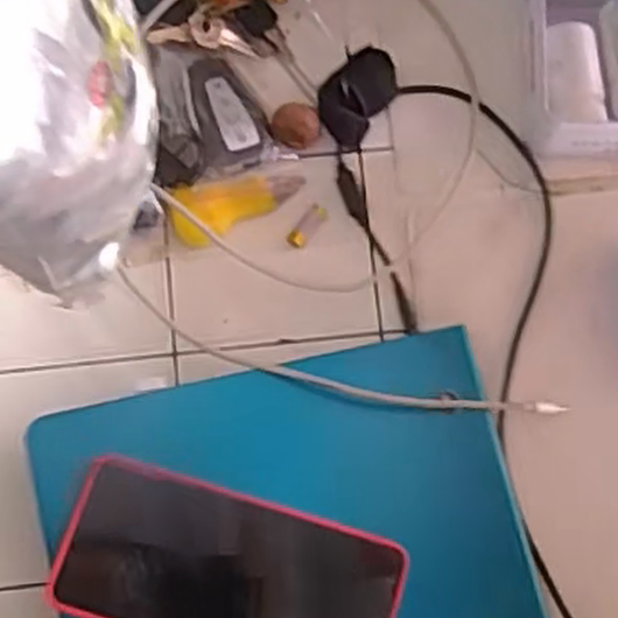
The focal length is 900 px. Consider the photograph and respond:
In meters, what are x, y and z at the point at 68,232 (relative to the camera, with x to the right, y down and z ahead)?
(-0.088, -0.028, 0.340)

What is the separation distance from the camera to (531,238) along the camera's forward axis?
1.754 ft

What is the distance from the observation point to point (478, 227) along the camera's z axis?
0.532 m

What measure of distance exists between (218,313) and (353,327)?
8.0 centimetres

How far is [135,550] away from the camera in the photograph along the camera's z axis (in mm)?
887

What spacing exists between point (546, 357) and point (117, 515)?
0.530 m

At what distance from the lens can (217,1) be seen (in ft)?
1.835

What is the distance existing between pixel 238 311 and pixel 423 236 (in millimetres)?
116

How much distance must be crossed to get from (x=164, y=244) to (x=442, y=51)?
202 mm

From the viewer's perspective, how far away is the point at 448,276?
51.9cm

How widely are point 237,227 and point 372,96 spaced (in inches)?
4.45

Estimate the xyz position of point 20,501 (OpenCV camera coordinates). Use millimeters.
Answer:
(-160, 108, 511)

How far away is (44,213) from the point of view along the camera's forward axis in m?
0.301

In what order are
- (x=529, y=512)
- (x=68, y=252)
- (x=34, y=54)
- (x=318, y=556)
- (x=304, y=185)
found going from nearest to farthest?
1. (x=34, y=54)
2. (x=68, y=252)
3. (x=529, y=512)
4. (x=304, y=185)
5. (x=318, y=556)

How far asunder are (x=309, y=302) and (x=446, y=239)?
0.088m

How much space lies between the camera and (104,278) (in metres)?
0.400

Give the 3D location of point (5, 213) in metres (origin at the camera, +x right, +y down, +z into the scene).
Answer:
(-0.089, -0.028, 0.276)

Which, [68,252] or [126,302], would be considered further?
[126,302]

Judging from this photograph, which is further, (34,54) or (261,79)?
(261,79)

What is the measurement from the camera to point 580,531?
48.8 cm

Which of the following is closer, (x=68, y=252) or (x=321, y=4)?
(x=68, y=252)

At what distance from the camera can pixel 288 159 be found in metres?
0.550

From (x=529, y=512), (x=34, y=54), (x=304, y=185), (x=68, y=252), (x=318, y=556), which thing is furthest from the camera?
(x=318, y=556)
